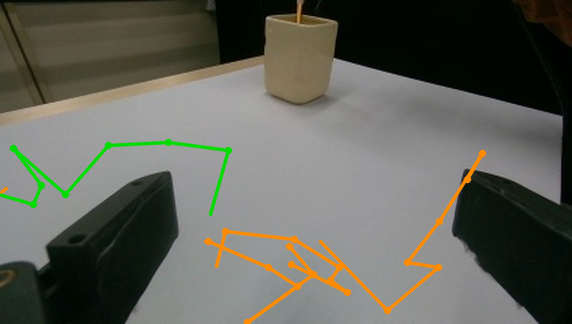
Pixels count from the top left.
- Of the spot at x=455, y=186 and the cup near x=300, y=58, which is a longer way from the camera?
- I'd go with the cup near x=300, y=58.
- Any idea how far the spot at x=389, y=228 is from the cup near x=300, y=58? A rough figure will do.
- 10 inches or so.
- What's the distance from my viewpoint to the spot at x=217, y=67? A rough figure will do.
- Somewhere near 24 inches.
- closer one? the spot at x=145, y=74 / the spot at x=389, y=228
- The spot at x=389, y=228, by the look of it.
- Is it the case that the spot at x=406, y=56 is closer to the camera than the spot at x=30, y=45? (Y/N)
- Y
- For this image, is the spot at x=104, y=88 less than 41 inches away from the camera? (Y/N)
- N
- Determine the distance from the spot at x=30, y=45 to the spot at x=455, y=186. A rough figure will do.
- ~59 inches
